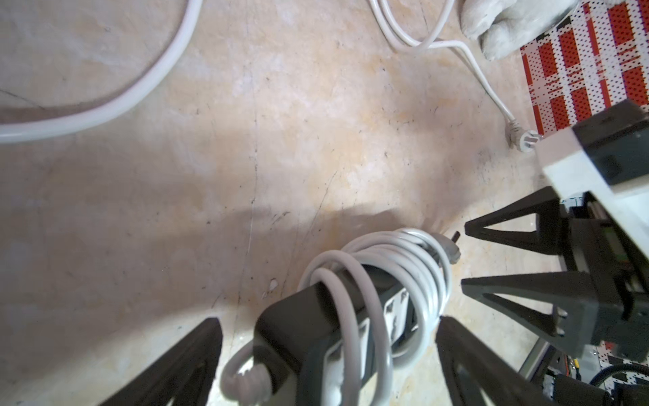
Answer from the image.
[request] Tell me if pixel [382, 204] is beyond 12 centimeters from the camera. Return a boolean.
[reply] true
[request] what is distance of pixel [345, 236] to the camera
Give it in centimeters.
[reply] Roughly 19.5 centimeters from the viewpoint.
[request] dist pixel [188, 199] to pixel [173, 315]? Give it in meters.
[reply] Looks like 0.062 meters.
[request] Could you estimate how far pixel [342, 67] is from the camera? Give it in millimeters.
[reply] The camera is 214 millimeters from pixel [342, 67].
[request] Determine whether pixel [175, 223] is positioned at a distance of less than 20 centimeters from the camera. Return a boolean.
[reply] true
